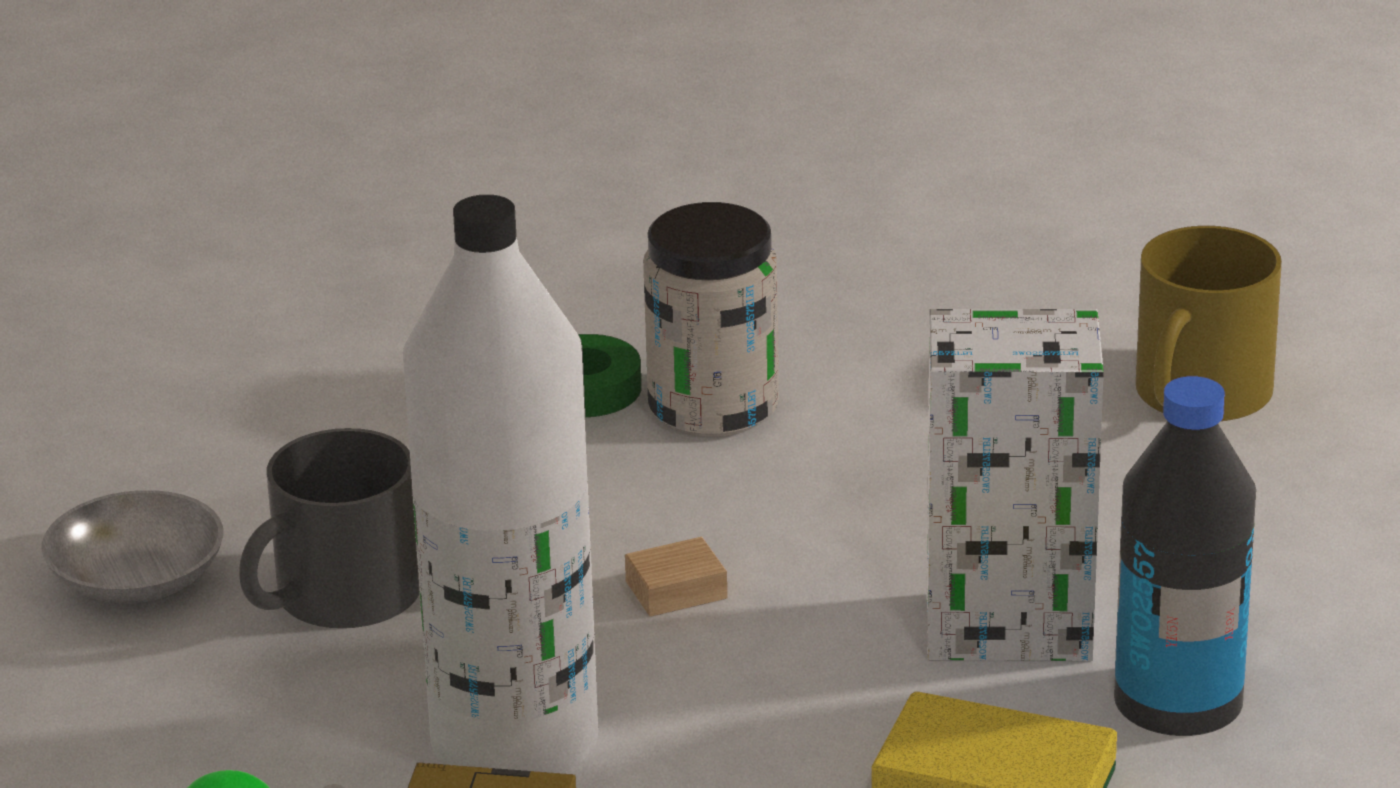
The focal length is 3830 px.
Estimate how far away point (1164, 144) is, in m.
2.562
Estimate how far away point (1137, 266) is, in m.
2.419
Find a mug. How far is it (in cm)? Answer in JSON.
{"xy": [337, 530], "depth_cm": 205.9}
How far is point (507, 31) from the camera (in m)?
2.735
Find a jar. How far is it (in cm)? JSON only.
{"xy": [711, 319], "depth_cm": 220.6}
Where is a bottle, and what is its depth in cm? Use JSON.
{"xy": [501, 508], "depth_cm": 188.1}
